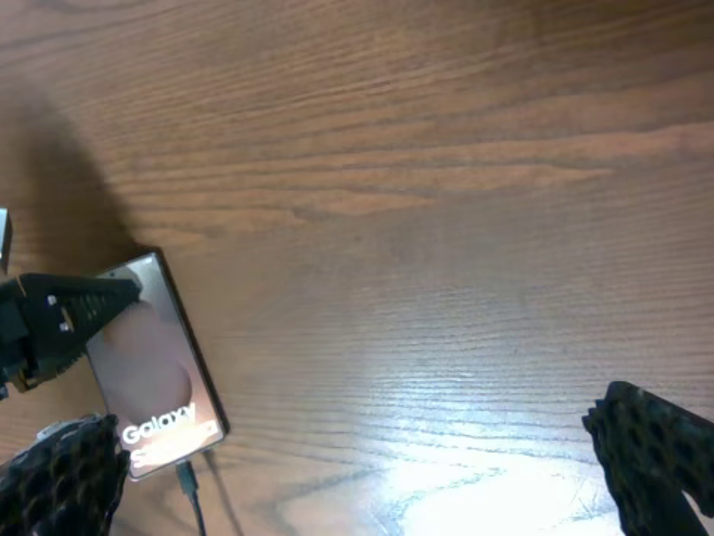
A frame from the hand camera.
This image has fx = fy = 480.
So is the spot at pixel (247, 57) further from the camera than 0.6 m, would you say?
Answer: Nope.
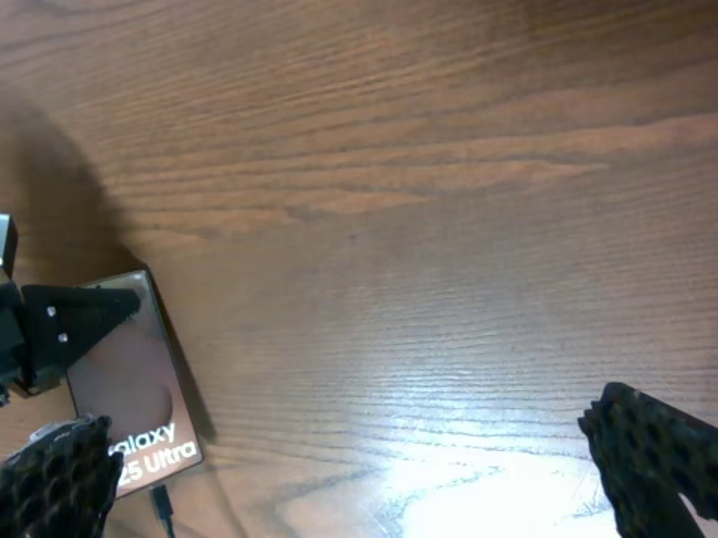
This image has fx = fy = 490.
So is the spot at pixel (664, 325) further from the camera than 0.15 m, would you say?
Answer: Yep.
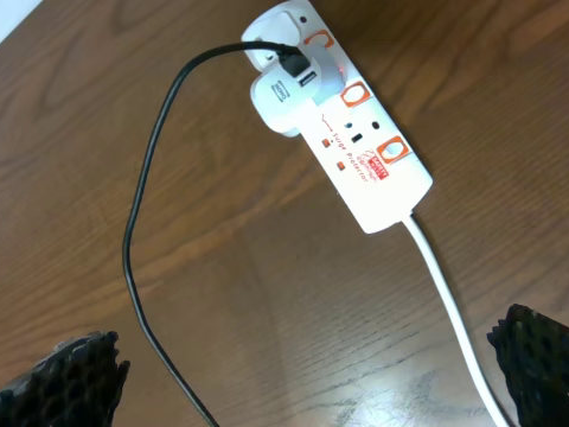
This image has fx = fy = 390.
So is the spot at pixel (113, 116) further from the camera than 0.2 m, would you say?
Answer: Yep.
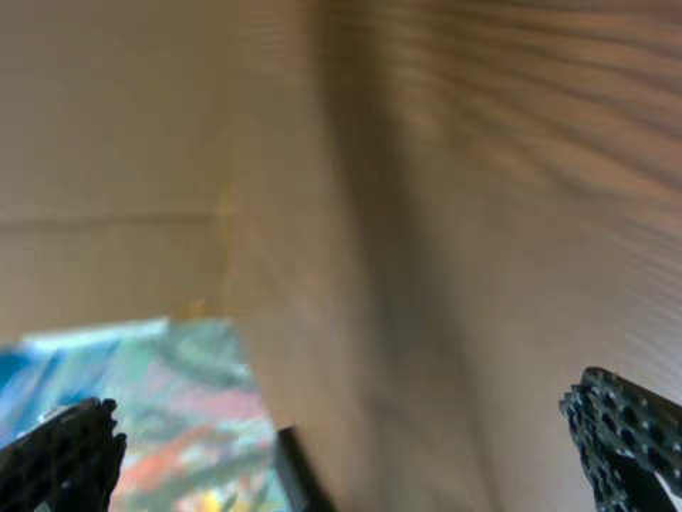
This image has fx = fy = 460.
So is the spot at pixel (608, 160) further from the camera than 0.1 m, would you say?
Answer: Yep.
